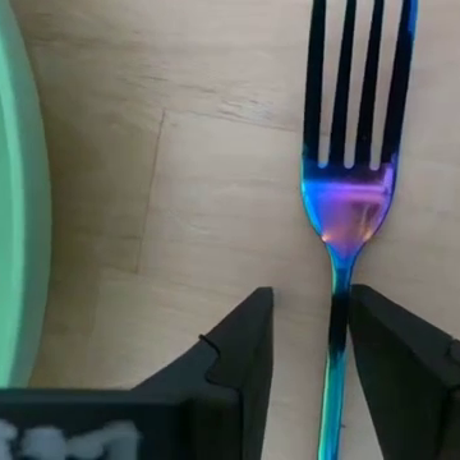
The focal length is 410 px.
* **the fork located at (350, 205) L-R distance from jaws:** right 0.9 centimeters
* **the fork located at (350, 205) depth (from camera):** 10.1 centimeters
